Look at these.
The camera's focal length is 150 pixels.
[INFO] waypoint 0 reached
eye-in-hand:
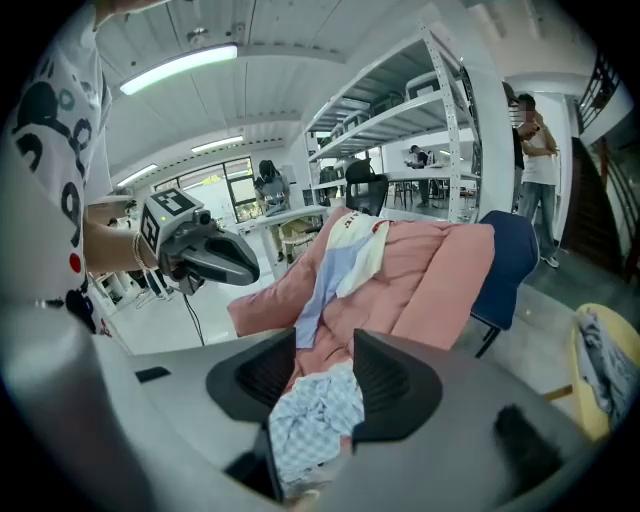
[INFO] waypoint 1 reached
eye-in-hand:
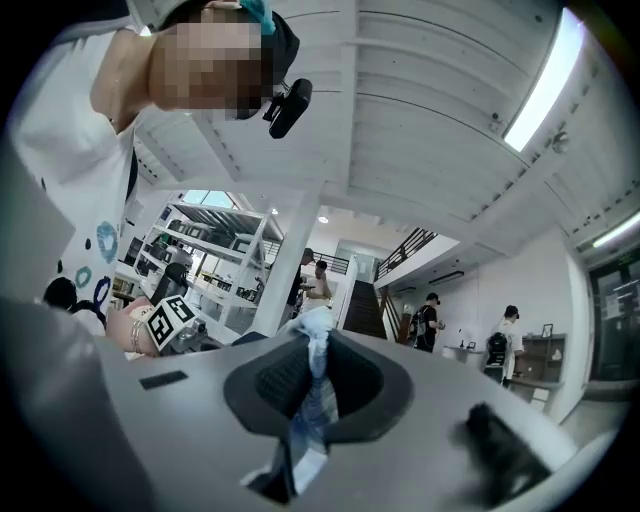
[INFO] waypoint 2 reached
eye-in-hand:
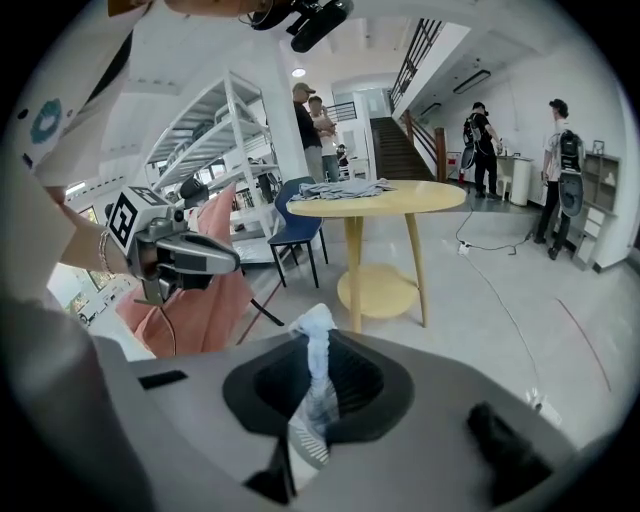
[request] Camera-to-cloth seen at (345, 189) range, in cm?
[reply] About 37.5 centimeters
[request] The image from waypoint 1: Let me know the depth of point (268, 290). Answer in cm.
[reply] About 158.6 centimeters
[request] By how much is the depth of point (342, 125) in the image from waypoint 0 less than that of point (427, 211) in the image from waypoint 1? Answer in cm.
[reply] 58.4 centimeters
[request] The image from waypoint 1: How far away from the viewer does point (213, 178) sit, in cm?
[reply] About 243.6 centimeters
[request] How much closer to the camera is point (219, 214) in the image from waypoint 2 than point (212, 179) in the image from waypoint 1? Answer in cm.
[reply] 187.3 centimeters
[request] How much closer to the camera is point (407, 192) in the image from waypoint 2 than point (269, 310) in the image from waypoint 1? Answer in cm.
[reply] 117.1 centimeters
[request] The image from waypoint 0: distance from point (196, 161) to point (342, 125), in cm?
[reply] About 443.1 centimeters
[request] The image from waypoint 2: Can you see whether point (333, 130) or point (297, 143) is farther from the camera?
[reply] Point (333, 130)
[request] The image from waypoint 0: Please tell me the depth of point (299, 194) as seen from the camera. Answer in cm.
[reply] About 491.3 centimeters
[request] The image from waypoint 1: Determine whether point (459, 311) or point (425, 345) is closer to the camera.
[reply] Point (425, 345)
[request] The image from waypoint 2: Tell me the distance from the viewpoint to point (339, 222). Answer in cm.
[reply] About 180.5 centimeters
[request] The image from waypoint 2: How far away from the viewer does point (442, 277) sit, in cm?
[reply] About 100.4 centimeters
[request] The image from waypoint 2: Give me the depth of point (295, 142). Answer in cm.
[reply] About 128.6 centimeters
